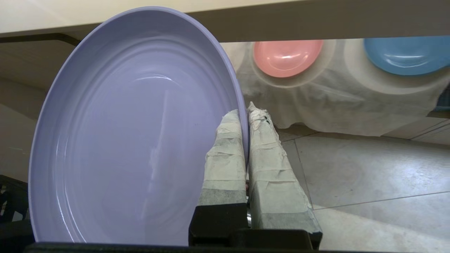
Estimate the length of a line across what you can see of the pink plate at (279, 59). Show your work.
True span ≈ 18.0 cm
Opposite edges: (254, 60), (316, 58)
Apparent span = √((316 - 254)² + (60 - 58)²) = 62 px
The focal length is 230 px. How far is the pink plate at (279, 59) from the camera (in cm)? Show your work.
Depth = focal length · true span / apparent span = 230 · 18.0 / 62 = 66.8 cm
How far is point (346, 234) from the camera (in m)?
0.95
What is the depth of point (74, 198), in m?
0.19
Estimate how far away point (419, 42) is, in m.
0.53
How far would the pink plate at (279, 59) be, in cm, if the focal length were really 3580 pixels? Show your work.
Depth = focal length · true span / apparent span = 3580 · 18.0 / 62 = 1039.4 cm
